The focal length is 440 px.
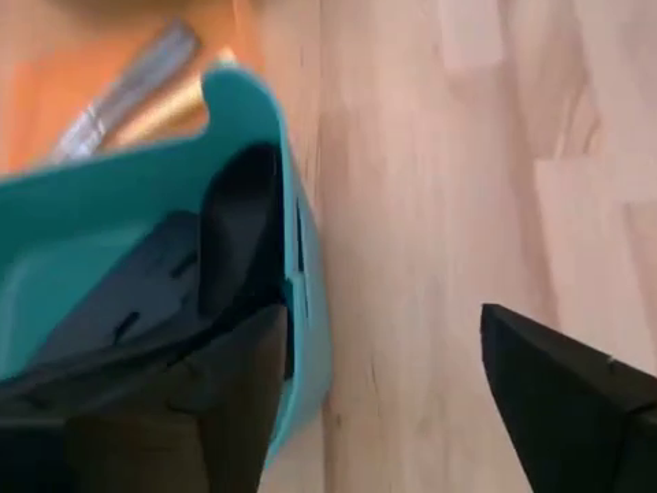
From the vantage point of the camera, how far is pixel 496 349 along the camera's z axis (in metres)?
0.09

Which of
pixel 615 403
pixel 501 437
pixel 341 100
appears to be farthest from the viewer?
pixel 341 100

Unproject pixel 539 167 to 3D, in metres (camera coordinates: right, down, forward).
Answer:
(0.141, -0.053, 0.290)

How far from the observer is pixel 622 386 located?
0.06 m

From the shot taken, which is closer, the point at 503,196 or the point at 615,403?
the point at 615,403

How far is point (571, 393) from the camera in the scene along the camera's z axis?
0.221 feet

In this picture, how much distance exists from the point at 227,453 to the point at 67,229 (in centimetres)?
30.1

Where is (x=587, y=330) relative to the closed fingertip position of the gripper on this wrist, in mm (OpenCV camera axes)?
(137, 29, 142)

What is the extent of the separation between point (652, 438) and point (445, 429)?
216mm

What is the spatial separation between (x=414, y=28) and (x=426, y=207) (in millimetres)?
157

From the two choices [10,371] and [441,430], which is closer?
[441,430]

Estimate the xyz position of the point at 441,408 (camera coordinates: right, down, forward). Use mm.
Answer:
(66, 94, 254)

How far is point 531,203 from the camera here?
0.28 m

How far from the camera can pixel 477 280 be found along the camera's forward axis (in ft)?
0.90

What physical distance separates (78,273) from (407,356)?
0.23 m

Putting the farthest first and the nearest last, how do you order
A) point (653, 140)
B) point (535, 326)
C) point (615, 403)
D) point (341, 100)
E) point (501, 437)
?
1. point (341, 100)
2. point (653, 140)
3. point (501, 437)
4. point (535, 326)
5. point (615, 403)

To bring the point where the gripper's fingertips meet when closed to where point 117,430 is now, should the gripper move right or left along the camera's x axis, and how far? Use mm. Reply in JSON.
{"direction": "left", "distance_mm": 35}

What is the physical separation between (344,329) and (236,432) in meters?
0.21

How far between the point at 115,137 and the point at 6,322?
159 millimetres

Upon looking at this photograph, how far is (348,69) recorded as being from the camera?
1.151ft

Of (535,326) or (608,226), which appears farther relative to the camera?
(608,226)

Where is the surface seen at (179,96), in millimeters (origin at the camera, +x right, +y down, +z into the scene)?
(-121, -123, 367)

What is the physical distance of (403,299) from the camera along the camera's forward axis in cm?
28.0

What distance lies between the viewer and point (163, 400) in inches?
2.49

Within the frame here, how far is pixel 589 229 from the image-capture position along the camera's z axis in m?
0.27

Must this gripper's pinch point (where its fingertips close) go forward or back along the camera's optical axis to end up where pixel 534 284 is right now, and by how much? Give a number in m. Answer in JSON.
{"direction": "forward", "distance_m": 0.158}

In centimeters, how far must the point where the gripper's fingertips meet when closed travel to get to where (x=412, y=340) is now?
17.0
